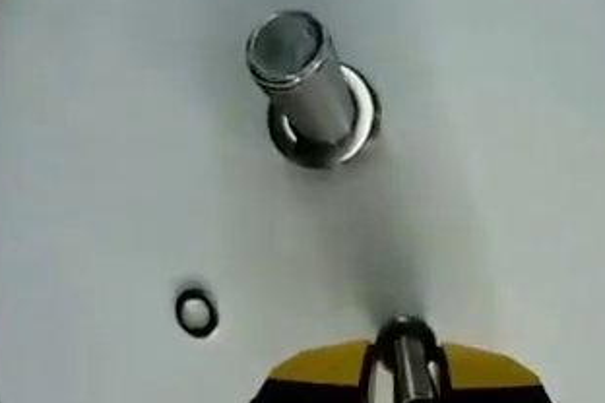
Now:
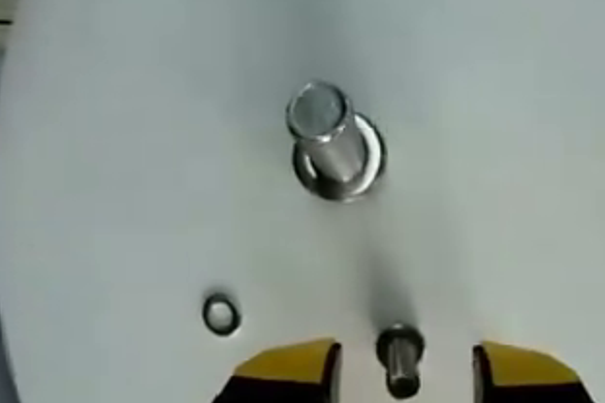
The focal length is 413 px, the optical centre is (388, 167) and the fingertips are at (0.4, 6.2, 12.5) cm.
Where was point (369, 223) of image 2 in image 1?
[362, 197]
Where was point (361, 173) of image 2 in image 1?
[350, 134]
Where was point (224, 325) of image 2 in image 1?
[201, 324]
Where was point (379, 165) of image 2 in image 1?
[371, 125]
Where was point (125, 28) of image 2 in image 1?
[93, 0]
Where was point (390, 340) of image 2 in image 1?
[395, 336]
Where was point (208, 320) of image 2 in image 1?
[182, 319]
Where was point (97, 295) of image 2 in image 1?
[69, 296]
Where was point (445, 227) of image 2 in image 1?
[451, 199]
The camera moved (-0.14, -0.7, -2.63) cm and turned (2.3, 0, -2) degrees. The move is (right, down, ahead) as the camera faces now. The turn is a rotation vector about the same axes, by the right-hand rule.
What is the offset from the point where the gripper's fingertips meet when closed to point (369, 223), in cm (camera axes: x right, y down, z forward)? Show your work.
In image 1: (362, 197)
Lens distortion: small
Without the rotation = (362, 197) rotated by (-2.3, 0, 2) degrees = (361, 213)
Shift in y = 213 - 223 = -10 px
Pixels from centre = 213 - 167 = 46 px
Depth = (focal length * move down - pixels from centre * move ahead) / shift = (413 * (-0.7) - 46 * (-2.63)) / (-10) = (-289.1 - (-120.98)) / (-10) = -168.12 / (-10) = 16.8 cm
Right of the camera = (x - centre x) * depth / focal length = (369 - 388) * 16.8 / 413 = -0.8 cm
Down from the camera = (y - centre y) * depth / focal length = (223 - 167) * 16.8 / 413 = 2.3 cm
From the fingertips = (right, down, depth) - fingertips = (-0.8, 2.3, 16.8) - (0.4, 6.2, 12.5) = (-1.2, -3.9, 4.3) cm
Between the fingers? no
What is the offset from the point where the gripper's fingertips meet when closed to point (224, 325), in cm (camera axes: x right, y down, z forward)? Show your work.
In image 1: (201, 324)
Lens distortion: too large to triangulate
Depth by eye ~ 15.8 cm
Right of the camera ~ -7.0 cm
Down from the camera ~ 6.8 cm
From the fingertips = (right, down, depth) - fingertips = (-7.0, 6.8, 15.8) - (0.4, 6.2, 12.5) = (-7.4, 0.6, 3.3) cm
Between the fingers? no
